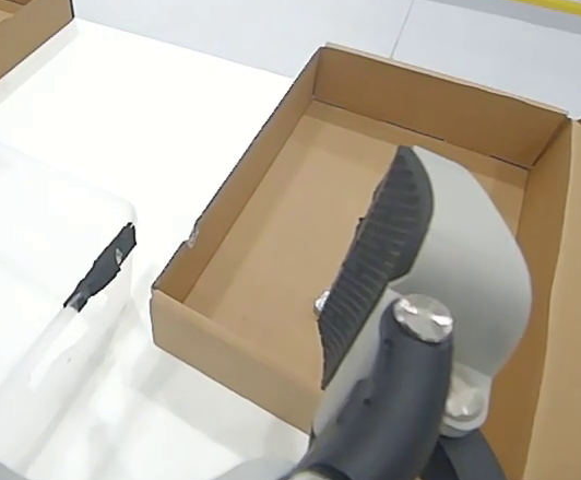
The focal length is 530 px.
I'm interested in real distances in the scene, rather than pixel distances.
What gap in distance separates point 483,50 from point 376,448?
5.839 ft

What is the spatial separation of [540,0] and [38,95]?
6.038 ft

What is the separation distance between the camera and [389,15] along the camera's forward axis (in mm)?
1720

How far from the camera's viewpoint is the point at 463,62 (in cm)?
162.1

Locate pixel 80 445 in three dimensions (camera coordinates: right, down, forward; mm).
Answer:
(-133, 132, 336)

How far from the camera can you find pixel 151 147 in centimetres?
49.1

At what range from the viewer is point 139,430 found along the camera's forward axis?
0.351 metres

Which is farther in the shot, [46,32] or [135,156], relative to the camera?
[46,32]

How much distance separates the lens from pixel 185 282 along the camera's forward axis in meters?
0.387

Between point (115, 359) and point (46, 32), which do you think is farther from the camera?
point (46, 32)

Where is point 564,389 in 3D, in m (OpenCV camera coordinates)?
(0.143, 0.080, 0.352)

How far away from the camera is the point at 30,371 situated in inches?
11.69

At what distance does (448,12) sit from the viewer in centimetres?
176.7

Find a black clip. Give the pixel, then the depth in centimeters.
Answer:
(101, 266), 30.5 centimeters

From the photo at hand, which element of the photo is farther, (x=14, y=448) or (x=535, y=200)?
(x=535, y=200)

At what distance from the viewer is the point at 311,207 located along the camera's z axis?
0.471m

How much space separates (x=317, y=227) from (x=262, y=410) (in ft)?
0.493

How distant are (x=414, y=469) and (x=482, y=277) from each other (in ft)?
0.098
